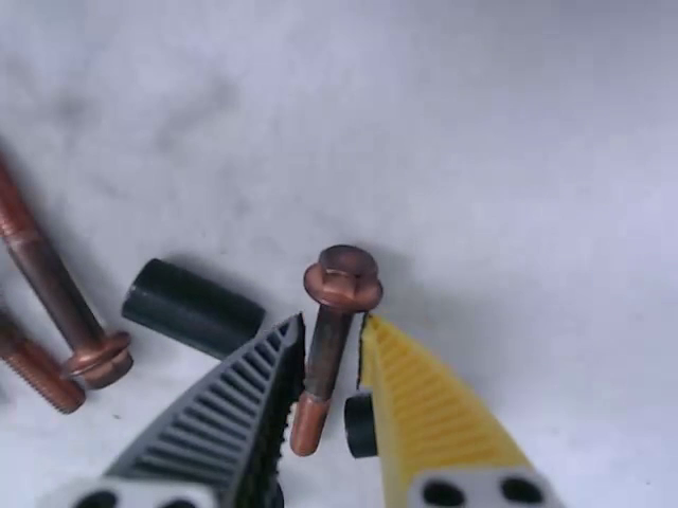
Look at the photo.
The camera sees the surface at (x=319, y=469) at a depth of 0.175 meters.
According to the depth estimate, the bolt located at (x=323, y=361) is 0.136 meters from the camera.
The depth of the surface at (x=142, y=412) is 0.173 meters.
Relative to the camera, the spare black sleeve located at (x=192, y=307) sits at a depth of 0.130 meters.
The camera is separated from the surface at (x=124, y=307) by 0.133 meters.
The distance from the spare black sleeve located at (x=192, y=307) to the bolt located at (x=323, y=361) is 0.039 meters.
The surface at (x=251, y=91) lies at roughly 0.118 meters from the camera.
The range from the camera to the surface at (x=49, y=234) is 0.144 meters.
